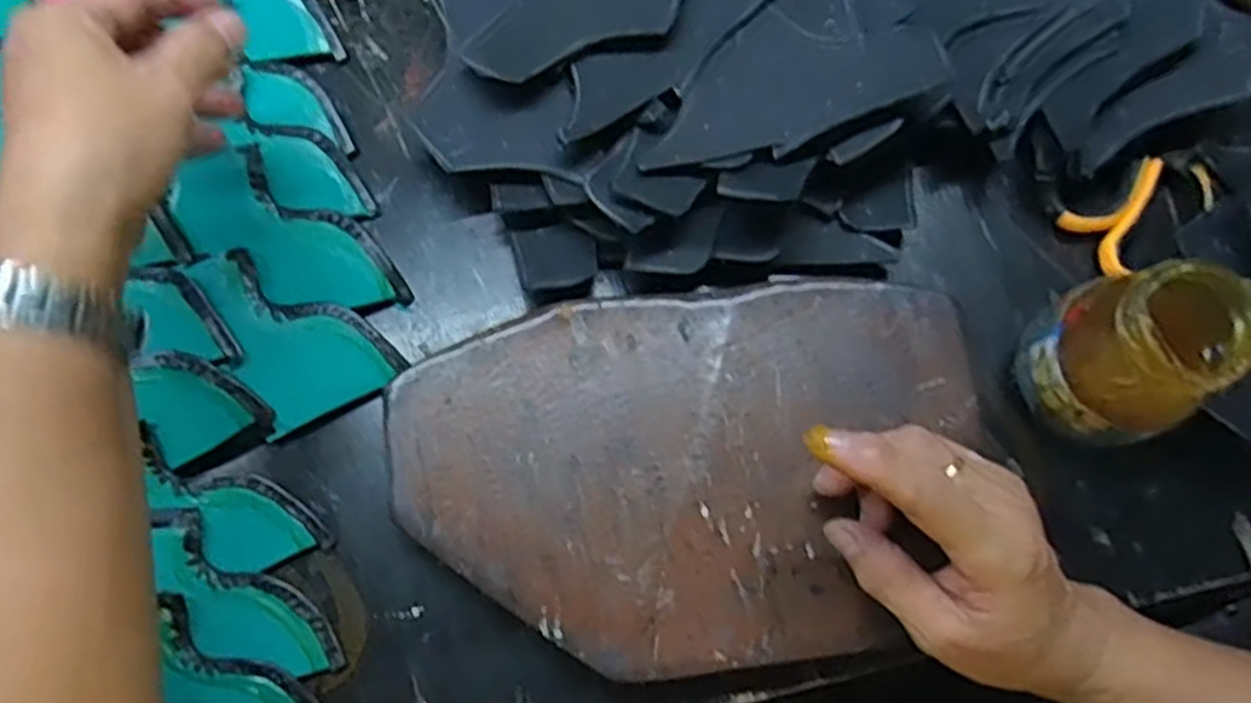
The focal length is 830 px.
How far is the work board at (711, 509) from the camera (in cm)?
39.0
